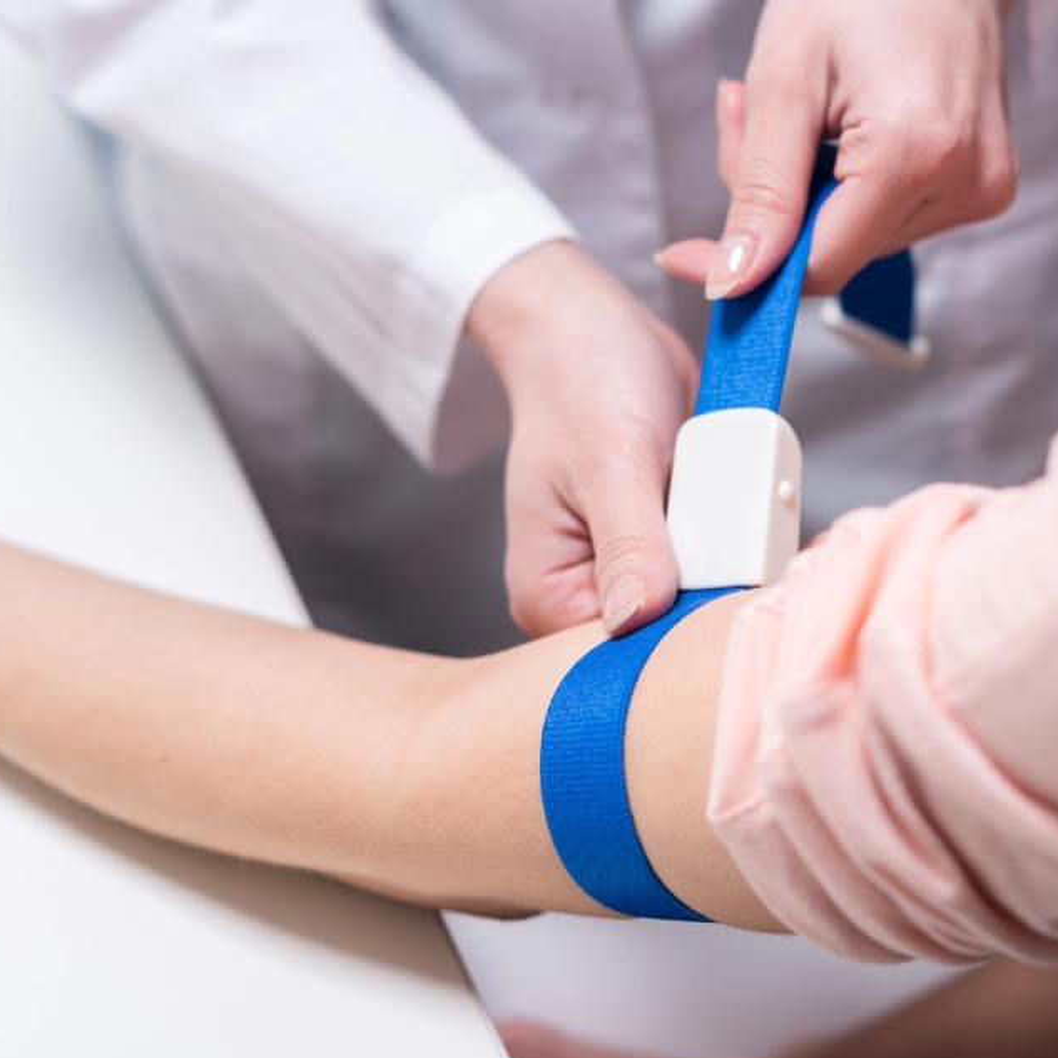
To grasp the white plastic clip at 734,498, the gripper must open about 3.6 cm.
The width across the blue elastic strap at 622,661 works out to 2.1 cm.
